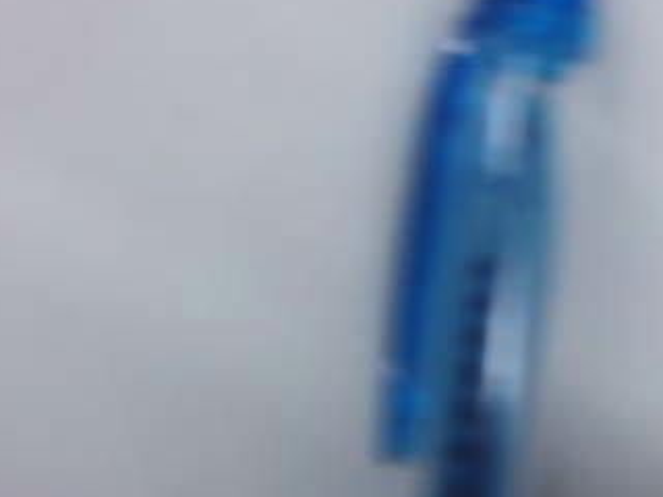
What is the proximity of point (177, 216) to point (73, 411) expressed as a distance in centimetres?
2.4

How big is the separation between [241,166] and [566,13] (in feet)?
0.123

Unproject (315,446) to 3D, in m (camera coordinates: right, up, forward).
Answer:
(-0.002, -0.022, 0.103)

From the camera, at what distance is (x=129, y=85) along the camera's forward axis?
0.103 meters

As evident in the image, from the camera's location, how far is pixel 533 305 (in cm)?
8.8

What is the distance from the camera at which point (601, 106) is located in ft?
0.314

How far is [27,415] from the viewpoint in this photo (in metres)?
0.107

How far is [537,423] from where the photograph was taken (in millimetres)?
99

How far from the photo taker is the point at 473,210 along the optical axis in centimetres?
8.6

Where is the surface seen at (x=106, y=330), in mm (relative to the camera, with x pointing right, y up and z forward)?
(-24, -9, 105)

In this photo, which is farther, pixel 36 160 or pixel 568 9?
pixel 36 160

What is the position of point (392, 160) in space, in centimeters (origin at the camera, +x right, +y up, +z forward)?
(0.6, 0.9, 9.9)

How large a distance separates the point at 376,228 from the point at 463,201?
0.016 metres

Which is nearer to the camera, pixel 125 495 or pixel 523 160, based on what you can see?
pixel 523 160

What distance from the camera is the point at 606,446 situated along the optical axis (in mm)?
98

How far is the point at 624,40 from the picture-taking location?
0.095 m

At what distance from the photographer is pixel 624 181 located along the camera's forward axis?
0.315 feet

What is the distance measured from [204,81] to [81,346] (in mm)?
31

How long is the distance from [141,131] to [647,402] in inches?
2.39

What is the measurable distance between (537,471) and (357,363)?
0.023 metres
